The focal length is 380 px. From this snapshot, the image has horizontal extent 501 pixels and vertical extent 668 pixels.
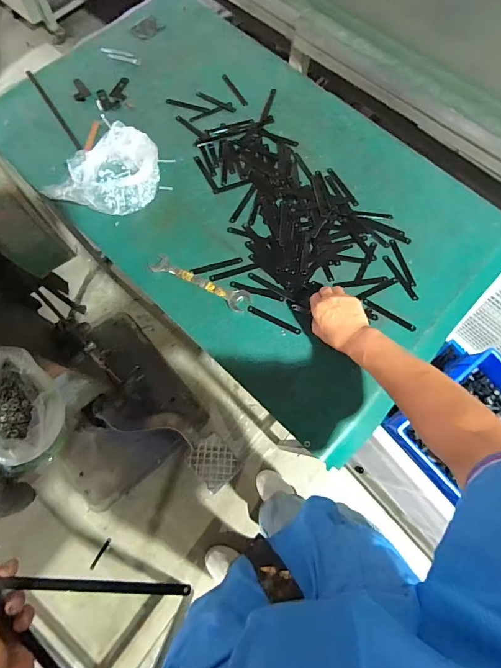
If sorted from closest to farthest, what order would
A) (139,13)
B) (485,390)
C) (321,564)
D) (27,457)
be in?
1. (321,564)
2. (27,457)
3. (139,13)
4. (485,390)

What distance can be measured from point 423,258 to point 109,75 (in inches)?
31.56

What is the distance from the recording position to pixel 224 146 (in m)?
0.78

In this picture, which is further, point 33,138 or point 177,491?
point 177,491

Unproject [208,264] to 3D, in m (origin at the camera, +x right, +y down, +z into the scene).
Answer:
(-0.078, -0.132, 0.703)

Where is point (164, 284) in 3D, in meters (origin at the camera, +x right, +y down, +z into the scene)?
(-0.156, -0.092, 0.681)

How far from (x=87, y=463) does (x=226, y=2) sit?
1.55 metres

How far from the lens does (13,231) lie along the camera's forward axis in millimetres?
500

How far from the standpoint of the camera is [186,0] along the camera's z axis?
0.91 meters

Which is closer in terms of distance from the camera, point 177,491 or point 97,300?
point 177,491

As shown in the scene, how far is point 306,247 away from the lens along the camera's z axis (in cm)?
70.9

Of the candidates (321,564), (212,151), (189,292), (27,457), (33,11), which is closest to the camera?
(321,564)

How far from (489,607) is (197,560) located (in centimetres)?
131.4

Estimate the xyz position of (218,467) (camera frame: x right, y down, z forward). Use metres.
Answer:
(-0.108, 0.445, 1.285)

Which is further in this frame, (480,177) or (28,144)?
(480,177)

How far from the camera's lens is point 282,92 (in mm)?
826

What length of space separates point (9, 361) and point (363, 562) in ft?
1.76

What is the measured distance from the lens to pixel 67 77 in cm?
83.9

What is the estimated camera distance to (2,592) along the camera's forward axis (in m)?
0.40

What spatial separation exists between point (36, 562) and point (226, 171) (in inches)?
56.21

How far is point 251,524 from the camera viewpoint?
1.35 meters

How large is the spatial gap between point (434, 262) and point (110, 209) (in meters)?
0.63

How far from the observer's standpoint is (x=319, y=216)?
0.72 metres
